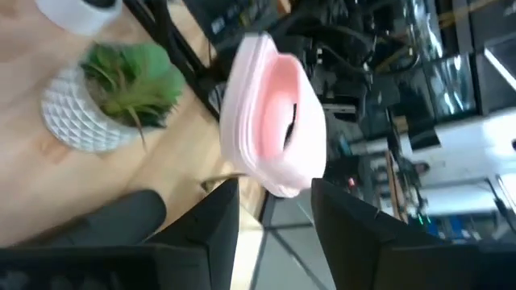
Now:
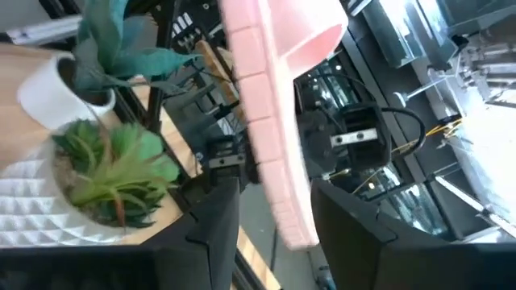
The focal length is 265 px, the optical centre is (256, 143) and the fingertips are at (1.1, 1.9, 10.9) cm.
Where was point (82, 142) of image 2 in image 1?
[102, 71]
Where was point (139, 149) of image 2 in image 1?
[148, 68]
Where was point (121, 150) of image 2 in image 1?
[134, 73]
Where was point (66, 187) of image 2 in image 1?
[101, 103]
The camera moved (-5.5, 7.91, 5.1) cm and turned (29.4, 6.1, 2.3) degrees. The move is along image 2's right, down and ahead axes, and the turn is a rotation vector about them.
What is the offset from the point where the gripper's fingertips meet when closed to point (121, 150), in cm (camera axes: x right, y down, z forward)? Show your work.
In image 1: (134, 73)
Lens distortion: small
Corrected for the turn = (134, 73) rotated by (-29.4, -6.1, -2.3) degrees = (97, 218)
Disparity in y = 218 - 150 = 68 px
Pixels from centre = 218 - 143 = 75 px
Depth = (focal length × move down - pixels from centre × move ahead) / disparity = (265 × 7.91 - 75 × 5.1) / 68 = (2096.15 - 382.5) / 68 = 1713.65 / 68 = 25.2 cm
Right of the camera = (x - centre x) × depth / focal length = (121 - 256) × 25.2 / 265 = -12.8 cm
Down from the camera = (y - centre y) × depth / focal length = (150 - 143) × 25.2 / 265 = 0.7 cm
From the fingertips = (right, down, depth) - fingertips = (-12.8, 0.7, 25.2) - (1.1, 1.9, 10.9) = (-13.9, -1.2, 14.3) cm
Between the fingers? no
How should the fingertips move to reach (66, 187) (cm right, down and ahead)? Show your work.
In image 1: (101, 103)
Lens distortion: small
Corrected for the turn = (101, 103) rotated by (-29.4, -6.1, -2.3) degrees = (49, 254)
Disparity in y = 254 - 187 = 67 px
Pixels from centre = 254 - 143 = 111 px
Depth = (focal length × move down - pixels from centre × move ahead) / disparity = (265 × 7.91 - 111 × 5.1) / 67 = (2096.15 - 566.1) / 67 = 1530.05 / 67 = 22.8 cm
Right of the camera ≈ -16.6 cm
Down from the camera ≈ 3.8 cm
From the fingertips = (right, down, depth) - fingertips = (-16.6, 3.8, 22.8) - (1.1, 1.9, 10.9) = (-17.7, 1.9, 11.9) cm
Between the fingers? no
